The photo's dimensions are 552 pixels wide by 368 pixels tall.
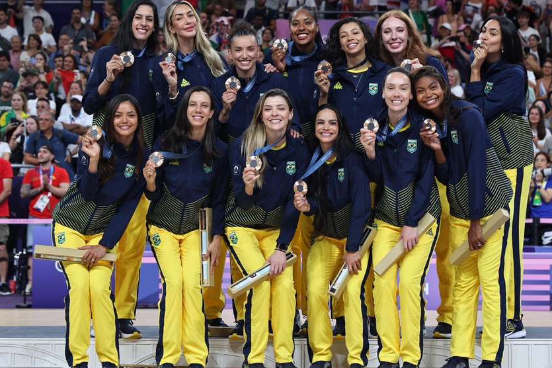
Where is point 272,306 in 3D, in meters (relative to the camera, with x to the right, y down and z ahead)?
(-0.03, 0.82, 6.09)

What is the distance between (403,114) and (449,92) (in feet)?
1.10

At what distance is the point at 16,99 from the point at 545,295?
7225 mm

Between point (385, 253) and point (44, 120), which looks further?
point (44, 120)

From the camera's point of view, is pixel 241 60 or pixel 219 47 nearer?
pixel 241 60

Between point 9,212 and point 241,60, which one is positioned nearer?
point 241,60

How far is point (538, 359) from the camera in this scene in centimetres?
619

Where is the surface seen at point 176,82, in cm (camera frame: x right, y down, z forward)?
(-69, -70, 628)

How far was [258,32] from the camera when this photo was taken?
583 inches

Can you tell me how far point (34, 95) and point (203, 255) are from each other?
758 cm

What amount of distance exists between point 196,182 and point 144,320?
2.08m

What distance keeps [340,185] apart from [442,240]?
89 centimetres

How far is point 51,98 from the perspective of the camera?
12.5 meters

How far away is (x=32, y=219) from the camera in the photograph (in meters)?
9.82

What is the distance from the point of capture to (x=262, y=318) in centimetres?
597

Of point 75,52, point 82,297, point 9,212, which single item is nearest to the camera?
point 82,297

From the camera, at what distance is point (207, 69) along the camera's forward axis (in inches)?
257

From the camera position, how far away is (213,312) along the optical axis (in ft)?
21.8

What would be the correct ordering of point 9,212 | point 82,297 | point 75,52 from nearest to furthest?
point 82,297 → point 9,212 → point 75,52

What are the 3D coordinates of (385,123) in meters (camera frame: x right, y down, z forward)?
(0.73, -0.40, 6.09)

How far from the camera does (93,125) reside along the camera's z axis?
5.98 meters

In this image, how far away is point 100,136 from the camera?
582 centimetres

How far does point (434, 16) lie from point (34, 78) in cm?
669
